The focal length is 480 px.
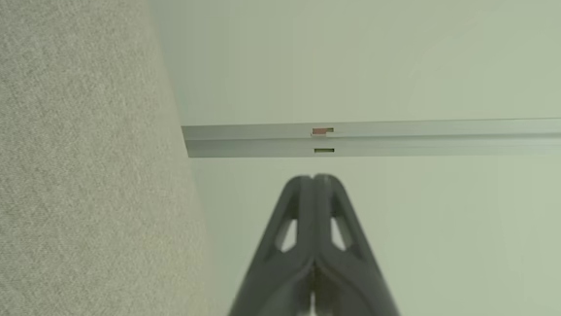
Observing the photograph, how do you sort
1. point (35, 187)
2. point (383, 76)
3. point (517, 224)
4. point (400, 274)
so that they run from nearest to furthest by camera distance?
1. point (35, 187)
2. point (383, 76)
3. point (517, 224)
4. point (400, 274)

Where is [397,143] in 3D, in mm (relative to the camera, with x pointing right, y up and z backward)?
(198, 25, -781)

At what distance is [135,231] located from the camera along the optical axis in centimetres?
32.8

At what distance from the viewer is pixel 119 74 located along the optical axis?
1.035 feet

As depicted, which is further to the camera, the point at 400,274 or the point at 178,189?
the point at 400,274

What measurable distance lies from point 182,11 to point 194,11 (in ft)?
0.054

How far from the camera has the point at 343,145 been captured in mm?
795

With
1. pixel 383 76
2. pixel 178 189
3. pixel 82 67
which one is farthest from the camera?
pixel 383 76

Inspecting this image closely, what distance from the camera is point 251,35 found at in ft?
2.298

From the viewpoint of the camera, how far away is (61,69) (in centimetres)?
25.0

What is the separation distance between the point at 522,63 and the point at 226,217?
1.876 feet

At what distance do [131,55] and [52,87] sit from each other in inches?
4.05

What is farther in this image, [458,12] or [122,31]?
[458,12]

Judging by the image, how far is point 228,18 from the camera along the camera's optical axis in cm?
68.8

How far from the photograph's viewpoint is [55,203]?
241mm

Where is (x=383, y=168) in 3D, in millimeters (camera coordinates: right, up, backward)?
(184, -18, -820)

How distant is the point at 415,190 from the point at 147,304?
0.606m

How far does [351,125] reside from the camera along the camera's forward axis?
2.530 ft

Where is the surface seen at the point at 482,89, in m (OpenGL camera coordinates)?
(0.313, 0.105, -0.713)

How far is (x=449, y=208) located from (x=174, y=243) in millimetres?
604

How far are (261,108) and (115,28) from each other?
1.511 ft

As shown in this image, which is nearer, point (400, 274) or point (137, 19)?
point (137, 19)

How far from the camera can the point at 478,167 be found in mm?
803
